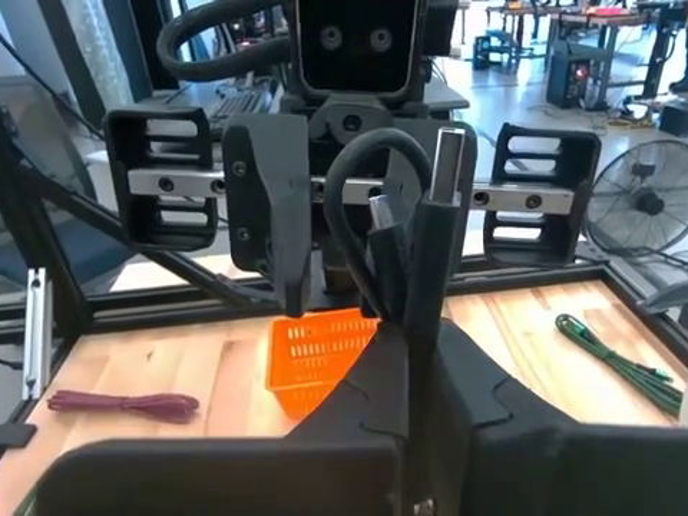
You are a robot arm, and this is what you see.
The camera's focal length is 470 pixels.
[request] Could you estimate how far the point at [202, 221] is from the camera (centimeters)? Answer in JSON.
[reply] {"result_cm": 19.5}
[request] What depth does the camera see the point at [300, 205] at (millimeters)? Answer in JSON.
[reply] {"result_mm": 148}
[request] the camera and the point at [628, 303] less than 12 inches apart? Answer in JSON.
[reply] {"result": false}
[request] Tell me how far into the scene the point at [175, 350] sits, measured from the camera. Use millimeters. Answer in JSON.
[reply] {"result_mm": 587}
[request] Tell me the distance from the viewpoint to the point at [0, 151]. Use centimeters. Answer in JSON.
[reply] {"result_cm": 49.4}
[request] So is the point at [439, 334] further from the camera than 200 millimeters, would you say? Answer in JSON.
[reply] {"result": false}
